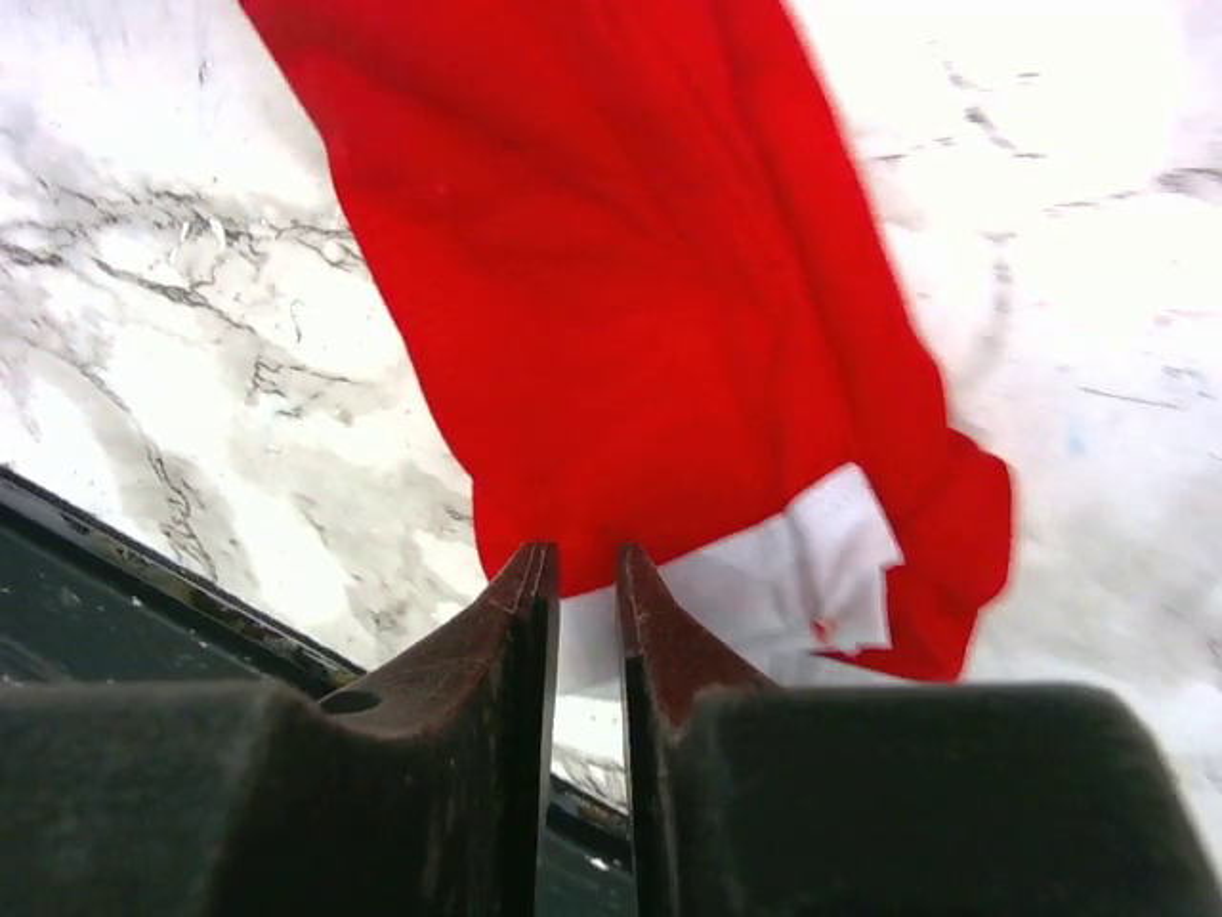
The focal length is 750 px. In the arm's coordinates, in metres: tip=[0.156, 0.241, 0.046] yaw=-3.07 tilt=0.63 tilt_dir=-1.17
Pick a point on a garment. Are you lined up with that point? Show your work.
Garment: pixel (604, 199)
Where the gripper would land if lowered straight down: (620, 514)
Gap right in the image ≈ -0.003 m
Gap up in the image ≈ 0.070 m
Image right, in the arm's axes = (cos(yaw), sin(yaw)) = (cos(-3.07), sin(-3.07)) = (-0.997, -0.072)
Image up, in the arm's axes = (-sin(yaw), cos(yaw)) = (0.072, -0.997)
Move = gap right * image right + gap up * image up = -0.003 * (-0.997, -0.072) + 0.070 * (0.072, -0.997) = (0.008, -0.070) m
Goal = tip + move = (0.156, 0.241) + (0.008, -0.070) = (0.164, 0.171) m
Distance to move = sqrt(0.008^2 + (-0.070)^2) = 0.070 m
Lined up (within 0.02 m)? 0.070 >= 0.02, so no
